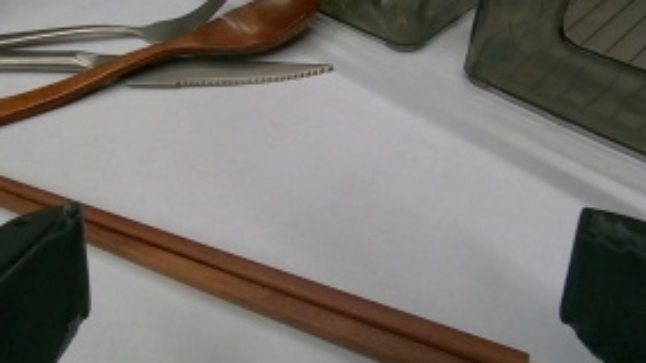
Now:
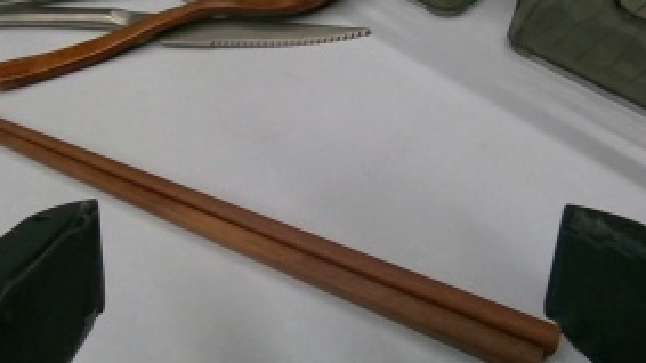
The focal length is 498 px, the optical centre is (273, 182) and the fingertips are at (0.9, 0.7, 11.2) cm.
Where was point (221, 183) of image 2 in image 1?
[187, 222]
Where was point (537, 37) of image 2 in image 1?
[492, 70]
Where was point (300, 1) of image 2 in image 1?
[263, 40]
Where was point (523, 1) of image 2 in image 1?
[476, 36]
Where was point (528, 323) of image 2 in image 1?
[495, 351]
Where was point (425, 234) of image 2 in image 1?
[392, 265]
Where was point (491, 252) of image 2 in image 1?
[458, 280]
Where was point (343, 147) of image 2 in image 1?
[309, 181]
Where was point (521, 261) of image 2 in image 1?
[488, 289]
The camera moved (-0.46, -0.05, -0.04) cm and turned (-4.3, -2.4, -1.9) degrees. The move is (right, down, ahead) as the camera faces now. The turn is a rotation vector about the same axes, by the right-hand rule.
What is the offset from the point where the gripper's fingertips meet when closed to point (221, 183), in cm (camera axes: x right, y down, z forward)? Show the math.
Match in image 1: (187, 222)
Lens distortion: small
Without the rotation = (187, 222) rotated by (4.3, 2.4, 1.9) degrees = (208, 182)
Shift in x = 208 - 221 = -13 px
Pixels from centre = 208 - 273 = -65 px
Depth = (focal length * move right - pixels from centre * move ahead) / shift = (498 * (-0.46) - (-65) * (-0.04)) / (-13) = (-229.08 - 2.6) / (-13) = -231.68 / (-13) = 17.8 cm
Right of the camera = (x - centre x) * depth / focal length = (221 - 273) * 17.8 / 498 = -1.9 cm
Down from the camera = (y - centre y) * depth / focal length = (183 - 182) * 17.8 / 498 = 0.0 cm
From the fingertips = (right, down, depth) - fingertips = (-1.9, 0.0, 17.8) - (0.9, 0.7, 11.2) = (-2.8, -0.7, 6.6) cm
Between the fingers? no
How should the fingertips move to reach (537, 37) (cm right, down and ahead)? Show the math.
Match in image 1: (492, 70)
Lens distortion: small, but the parallax is too slight for a reliable depth
Depth ~ 19.3 cm
Right of the camera = (x - centre x) * depth / focal length = (537 - 273) * 19.3 / 498 = 10.2 cm
Down from the camera = (y - centre y) * depth / focal length = (37 - 182) * 19.3 / 498 = -5.6 cm
From the fingertips = (right, down, depth) - fingertips = (10.2, -5.6, 19.3) - (0.9, 0.7, 11.2) = (9.3, -6.3, 8.1) cm
Between the fingers? no
